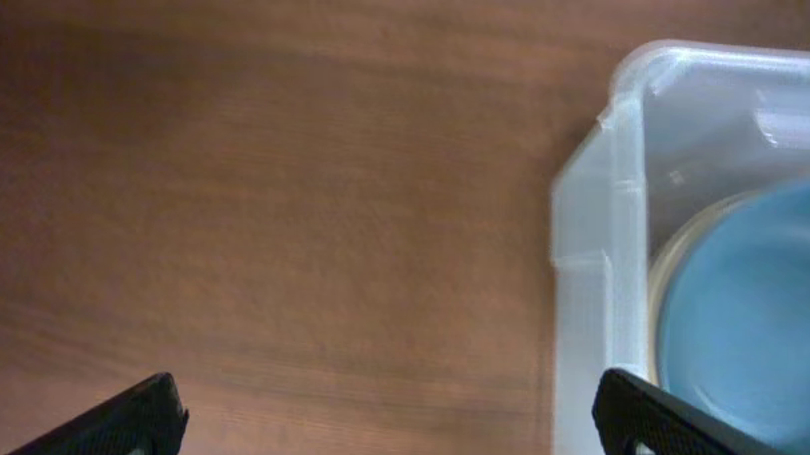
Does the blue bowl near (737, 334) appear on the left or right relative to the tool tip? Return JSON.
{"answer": "right"}

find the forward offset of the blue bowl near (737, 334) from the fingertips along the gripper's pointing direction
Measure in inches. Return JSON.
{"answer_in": 6.4}

